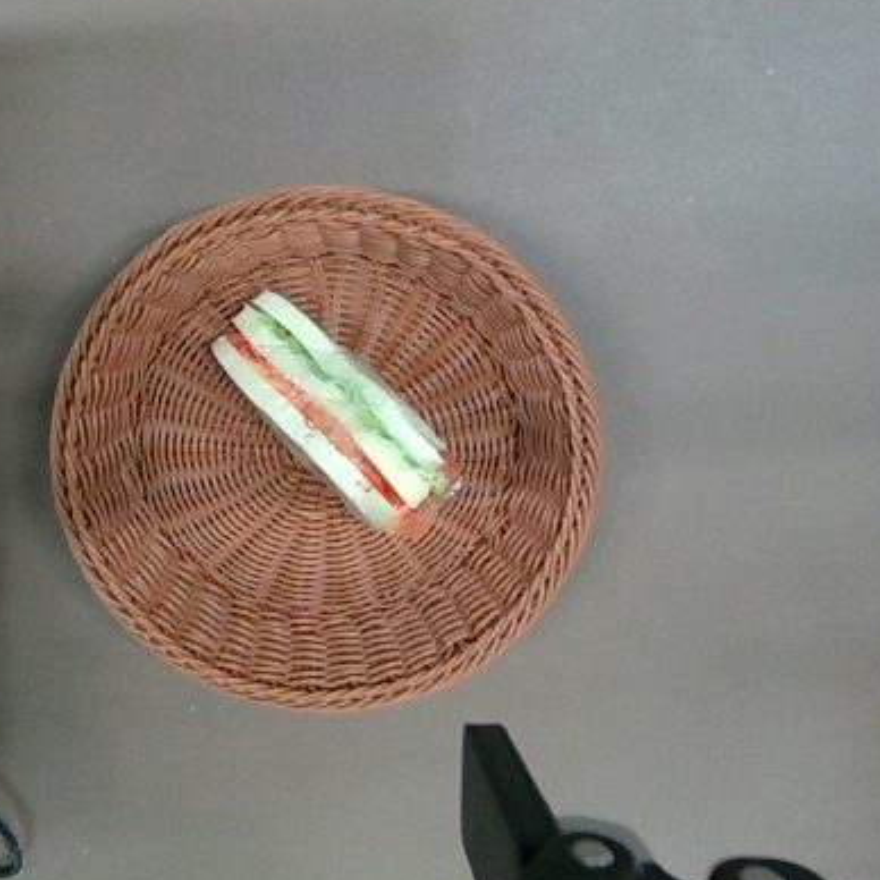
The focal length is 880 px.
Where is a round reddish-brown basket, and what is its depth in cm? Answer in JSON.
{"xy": [125, 515], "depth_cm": 50.3}
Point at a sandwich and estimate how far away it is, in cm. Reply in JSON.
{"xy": [332, 413], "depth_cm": 41.8}
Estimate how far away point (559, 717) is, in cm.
56.6
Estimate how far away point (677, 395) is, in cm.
51.3
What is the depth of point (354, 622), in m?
0.53
